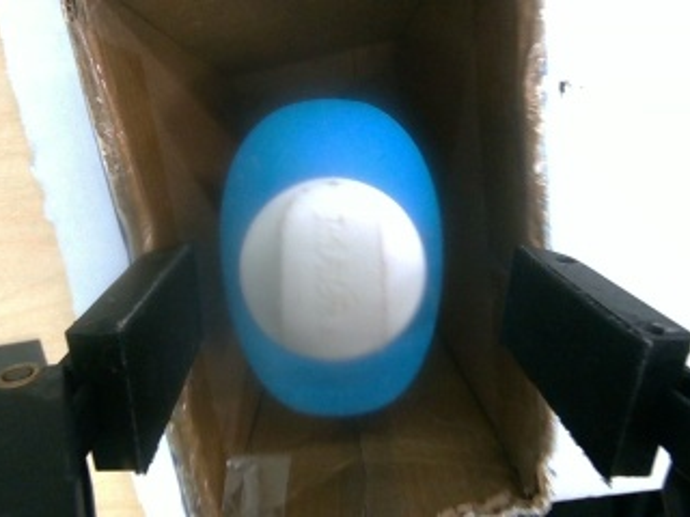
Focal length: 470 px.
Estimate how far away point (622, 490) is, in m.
0.295
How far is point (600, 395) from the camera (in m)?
0.073
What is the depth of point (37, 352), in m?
0.322
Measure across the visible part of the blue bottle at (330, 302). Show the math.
Physical size ≈ 7.2 cm
Endpoints: (330, 100), (330, 414)
Apparent size = 414 − 100 = 314 px
